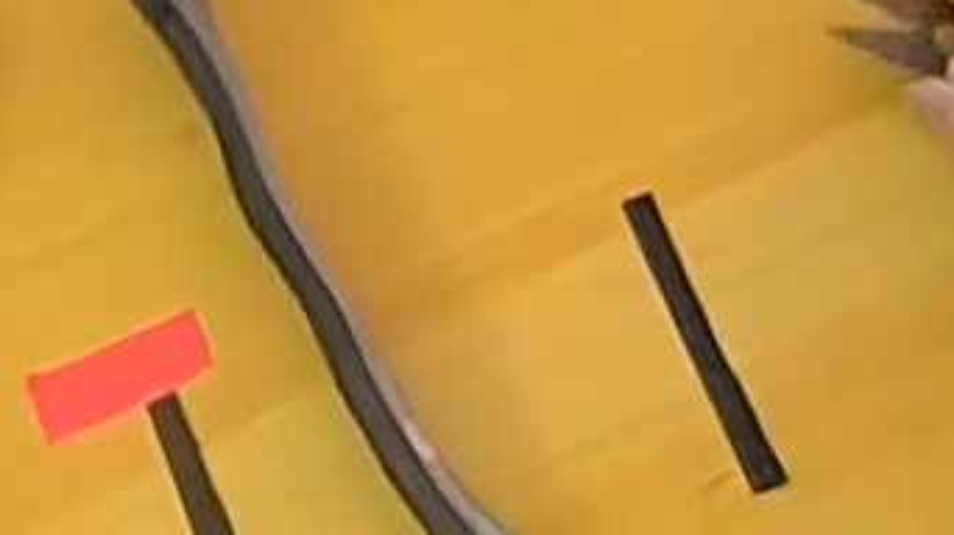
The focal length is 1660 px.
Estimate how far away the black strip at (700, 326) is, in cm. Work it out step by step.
Opposite edges: (631, 197), (774, 492)
True span: about 8.8 cm
Span in pixels = sqrt((774 - 631)^2 + (492 - 197)^2) = 328 px
Depth = focal length * true span / span in pixels = 1660 * 8.8 / 328 = 44.5 cm
